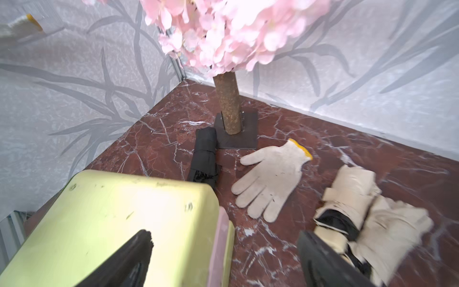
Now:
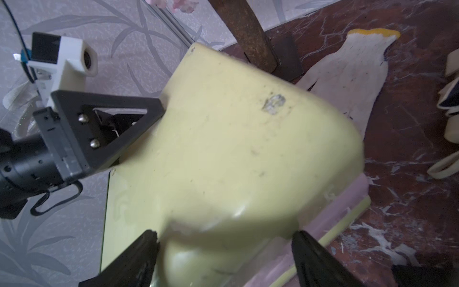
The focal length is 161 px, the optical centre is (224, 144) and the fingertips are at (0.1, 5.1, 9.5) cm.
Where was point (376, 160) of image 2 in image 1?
[278, 237]
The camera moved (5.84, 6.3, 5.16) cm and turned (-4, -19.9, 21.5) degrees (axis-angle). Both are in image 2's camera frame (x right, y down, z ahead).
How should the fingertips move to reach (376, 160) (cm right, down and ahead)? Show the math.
Match in image 1: (278, 237)
Lens distortion: small, but non-square pixels can throw off triangulation
Estimated depth ≈ 22.5 cm
Right of the camera ≈ 21.4 cm
Down from the camera ≈ 2.0 cm
Offset = (right, down, depth) − fingertips = (21.4, 2.0, 22.5) − (0.1, 5.1, 9.5) = (21.3, -3.1, 13.0) cm
If I closed now, would that point be between the fingertips? no
